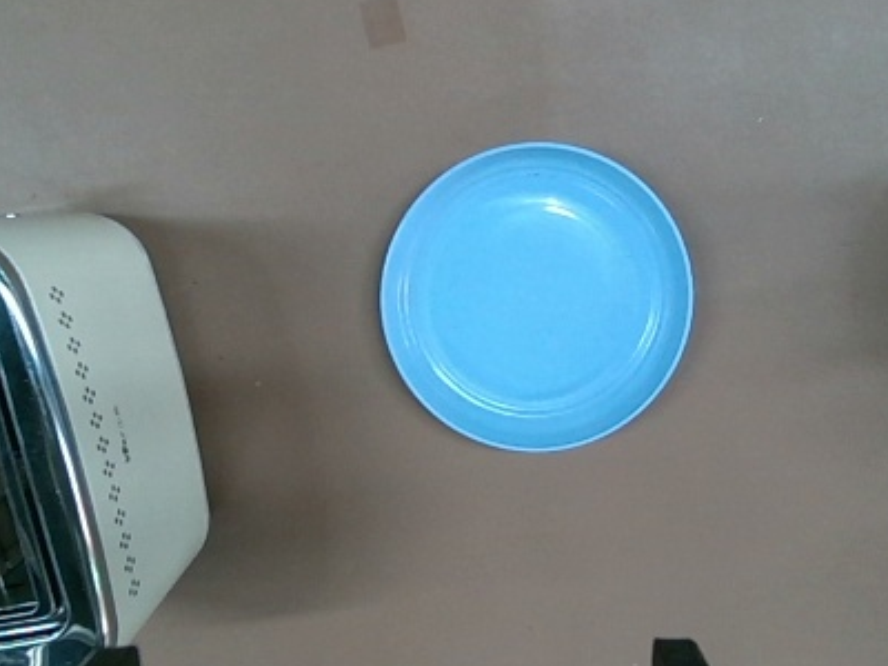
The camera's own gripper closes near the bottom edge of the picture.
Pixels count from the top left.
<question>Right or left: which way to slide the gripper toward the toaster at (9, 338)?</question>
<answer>My answer: left.</answer>
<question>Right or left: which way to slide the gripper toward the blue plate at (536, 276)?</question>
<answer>My answer: right.</answer>
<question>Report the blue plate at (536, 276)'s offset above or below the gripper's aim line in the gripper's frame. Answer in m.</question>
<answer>Move 0.066 m up.</answer>
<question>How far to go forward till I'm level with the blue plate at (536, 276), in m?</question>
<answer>0.407 m or so.</answer>
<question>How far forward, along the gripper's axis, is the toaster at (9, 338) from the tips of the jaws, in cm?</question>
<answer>The toaster at (9, 338) is 23.7 cm ahead.</answer>
